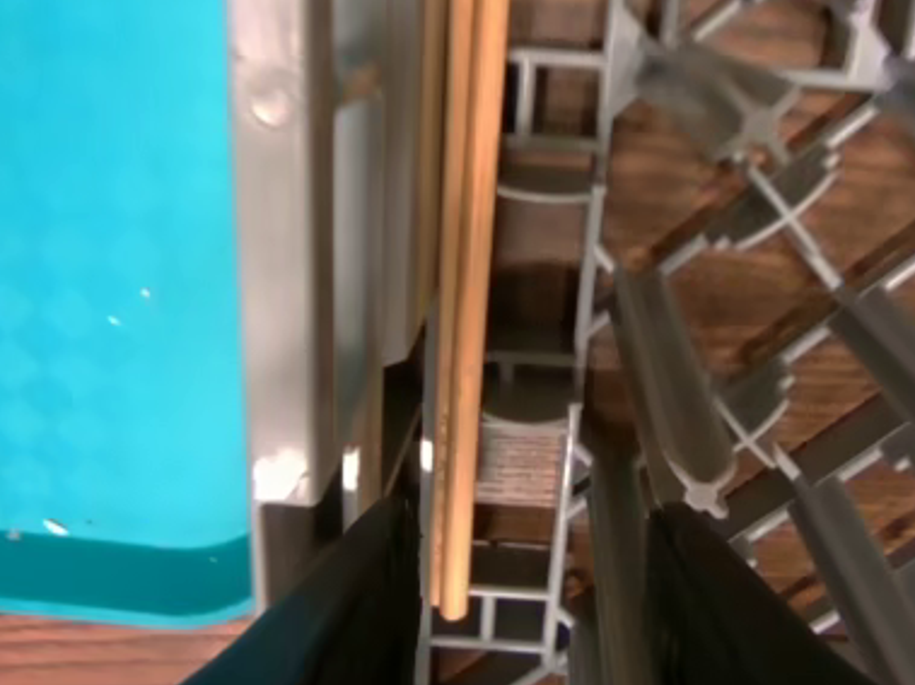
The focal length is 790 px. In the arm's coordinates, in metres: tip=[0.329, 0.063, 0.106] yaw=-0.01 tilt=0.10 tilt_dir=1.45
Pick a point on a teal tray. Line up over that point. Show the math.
Teal tray: at (8, 425)
Where the gripper would land: (526, 256)
Error right in the image ≈ -0.143 m
Error up in the image ≈ -0.050 m
Image right, in the arm's axes = (cos(yaw), sin(yaw)) = (cos(-0.01), sin(-0.01)) = (1.000, -0.010)
Image up, in the arm's axes = (-sin(yaw), cos(yaw)) = (0.010, 1.000)
Move = error right · image right + error up · image up = -0.143 · (1.000, -0.010) + (-0.050) · (0.010, 1.000) = (-0.143, -0.049) m
Target = tip + move = (0.329, 0.063) + (-0.143, -0.049) = (0.186, 0.014) m
Length of the move = √((-0.143)² + (-0.049)²) = 0.151 m
Lined up to begin with (within 0.02 m)? 0.151 ≥ 0.02, so no
